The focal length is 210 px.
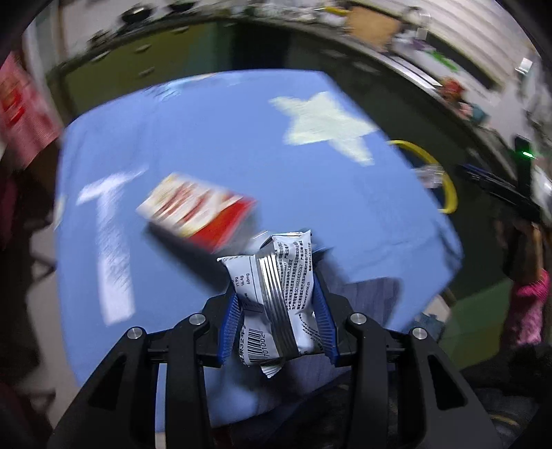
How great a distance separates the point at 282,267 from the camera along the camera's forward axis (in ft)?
0.321

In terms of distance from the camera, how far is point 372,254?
0.238m

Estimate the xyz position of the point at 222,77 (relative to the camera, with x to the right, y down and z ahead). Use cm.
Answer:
(-11.9, -34.5, 38.5)

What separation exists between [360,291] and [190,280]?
180mm

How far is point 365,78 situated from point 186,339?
1071mm

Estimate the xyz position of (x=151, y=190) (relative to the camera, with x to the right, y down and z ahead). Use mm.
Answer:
(-160, -49, 240)

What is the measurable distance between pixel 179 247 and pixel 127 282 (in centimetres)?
7.3

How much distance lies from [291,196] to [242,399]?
0.762 ft

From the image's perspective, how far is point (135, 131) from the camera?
0.954 feet

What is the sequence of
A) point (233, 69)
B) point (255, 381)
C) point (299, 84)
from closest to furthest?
point (255, 381), point (299, 84), point (233, 69)

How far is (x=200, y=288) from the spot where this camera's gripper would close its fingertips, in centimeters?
9.8

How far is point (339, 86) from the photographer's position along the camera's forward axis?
2.802 feet

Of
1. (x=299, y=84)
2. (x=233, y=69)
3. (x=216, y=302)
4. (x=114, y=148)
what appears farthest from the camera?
(x=233, y=69)

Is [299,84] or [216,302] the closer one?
[216,302]

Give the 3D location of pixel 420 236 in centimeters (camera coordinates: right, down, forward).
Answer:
(21.8, 1.2, 26.4)

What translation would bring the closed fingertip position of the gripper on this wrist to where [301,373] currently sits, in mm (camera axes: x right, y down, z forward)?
(26, 104, 37)

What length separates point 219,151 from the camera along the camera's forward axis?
284 mm

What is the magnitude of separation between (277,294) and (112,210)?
0.832ft

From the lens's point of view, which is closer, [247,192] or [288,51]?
[247,192]

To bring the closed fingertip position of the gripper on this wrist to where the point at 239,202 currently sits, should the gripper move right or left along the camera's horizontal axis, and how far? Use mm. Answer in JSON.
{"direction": "left", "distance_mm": 29}

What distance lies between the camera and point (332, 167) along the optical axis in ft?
0.980

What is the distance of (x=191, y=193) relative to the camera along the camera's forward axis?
196mm

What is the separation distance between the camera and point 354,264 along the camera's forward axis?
229 millimetres

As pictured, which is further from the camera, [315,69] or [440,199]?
[315,69]

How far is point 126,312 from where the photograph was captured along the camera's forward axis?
166mm

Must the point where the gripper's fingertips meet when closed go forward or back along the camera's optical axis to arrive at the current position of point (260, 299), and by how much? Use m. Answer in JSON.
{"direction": "back", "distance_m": 0.036}

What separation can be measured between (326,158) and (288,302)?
0.266 metres
